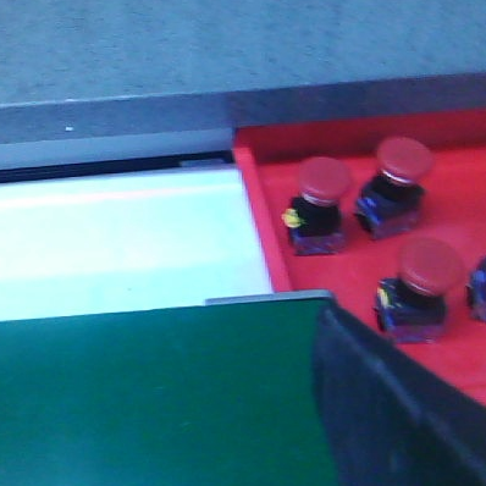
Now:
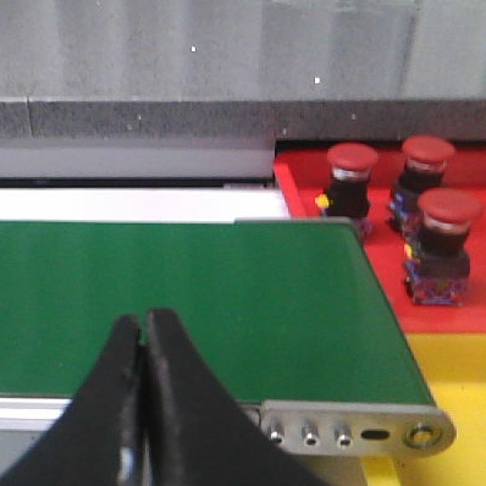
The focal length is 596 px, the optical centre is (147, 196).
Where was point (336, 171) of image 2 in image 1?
[306, 195]
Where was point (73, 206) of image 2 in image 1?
[17, 214]
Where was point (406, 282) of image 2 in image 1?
[376, 310]
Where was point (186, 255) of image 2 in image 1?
[152, 368]
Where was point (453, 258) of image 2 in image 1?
[429, 311]
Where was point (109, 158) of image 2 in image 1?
[49, 151]
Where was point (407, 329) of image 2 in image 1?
hidden
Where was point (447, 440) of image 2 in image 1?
out of view
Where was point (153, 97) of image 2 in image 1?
[92, 94]
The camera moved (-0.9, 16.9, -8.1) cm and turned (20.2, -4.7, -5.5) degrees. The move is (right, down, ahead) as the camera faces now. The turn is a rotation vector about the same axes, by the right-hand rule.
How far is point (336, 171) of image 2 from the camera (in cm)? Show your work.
In image 1: (306, 195)
Lens distortion: small
Corrected for the turn = (306, 195) rotated by (-20.2, 4.7, 5.5) degrees = (362, 437)
Parallax in y = 437 - 171 = 266 px
Pixels from centre = 437 - 196 = 241 px
Depth = (focal length * move down - pixels from centre * move ahead) / parallax = (596 * 16.9 - 241 * (-8.1)) / 266 = (10072.4 - (-1952.1)) / 266 = 12024.5 / 266 = 45.2 cm
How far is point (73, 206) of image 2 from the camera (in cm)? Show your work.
In image 1: (17, 214)
Lens distortion: small
Corrected for the turn = (17, 214) rotated by (-20.2, 4.7, 5.5) degrees = (49, 422)
Parallax in y = 422 - 206 = 216 px
Pixels from centre = 422 - 196 = 226 px
Depth = (focal length * move down - pixels from centre * move ahead) / parallax = (596 * 16.9 - 226 * (-8.1)) / 216 = (10072.4 - (-1830.6)) / 216 = 11903 / 216 = 55.1 cm
